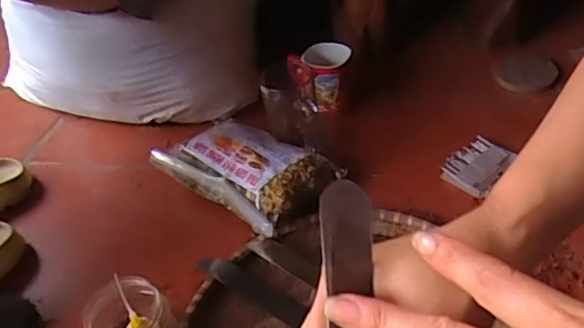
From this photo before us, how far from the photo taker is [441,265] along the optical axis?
8.87 inches

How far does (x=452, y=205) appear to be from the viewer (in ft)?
2.350

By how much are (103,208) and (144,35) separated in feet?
0.838

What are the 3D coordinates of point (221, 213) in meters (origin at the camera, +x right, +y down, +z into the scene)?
(-0.092, 0.064, 0.756)

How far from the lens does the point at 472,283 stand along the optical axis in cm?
20.9

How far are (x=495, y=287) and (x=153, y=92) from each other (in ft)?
2.459

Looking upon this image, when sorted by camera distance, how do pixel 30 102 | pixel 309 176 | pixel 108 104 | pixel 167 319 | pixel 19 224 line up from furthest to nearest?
pixel 30 102, pixel 108 104, pixel 19 224, pixel 309 176, pixel 167 319

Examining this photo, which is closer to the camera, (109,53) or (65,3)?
(65,3)

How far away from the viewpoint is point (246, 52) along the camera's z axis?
0.897 meters

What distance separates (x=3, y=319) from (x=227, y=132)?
33.3 centimetres

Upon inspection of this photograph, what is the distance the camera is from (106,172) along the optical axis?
86.1cm

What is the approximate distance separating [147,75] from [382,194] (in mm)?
400

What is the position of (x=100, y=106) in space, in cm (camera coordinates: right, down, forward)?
(-30.3, -9.2, 92.3)

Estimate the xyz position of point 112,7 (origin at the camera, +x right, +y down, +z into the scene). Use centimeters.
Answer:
(-24.7, -21.7, 79.7)

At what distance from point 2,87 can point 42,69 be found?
0.761 feet

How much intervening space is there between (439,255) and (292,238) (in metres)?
0.469

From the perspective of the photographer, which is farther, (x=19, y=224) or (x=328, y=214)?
(x=19, y=224)

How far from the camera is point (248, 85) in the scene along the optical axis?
2.933ft

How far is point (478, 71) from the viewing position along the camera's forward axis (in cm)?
93.1

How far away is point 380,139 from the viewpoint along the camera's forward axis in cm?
82.4

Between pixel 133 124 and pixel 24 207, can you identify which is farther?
pixel 133 124

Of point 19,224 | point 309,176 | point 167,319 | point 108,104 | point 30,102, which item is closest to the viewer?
point 167,319

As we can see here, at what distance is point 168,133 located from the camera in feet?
2.982
